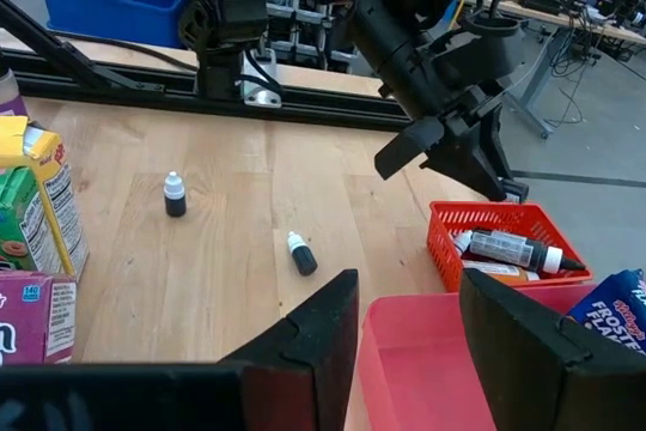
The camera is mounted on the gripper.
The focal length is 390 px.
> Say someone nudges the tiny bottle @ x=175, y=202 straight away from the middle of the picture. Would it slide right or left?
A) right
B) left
B
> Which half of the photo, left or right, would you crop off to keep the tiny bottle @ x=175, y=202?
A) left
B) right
B
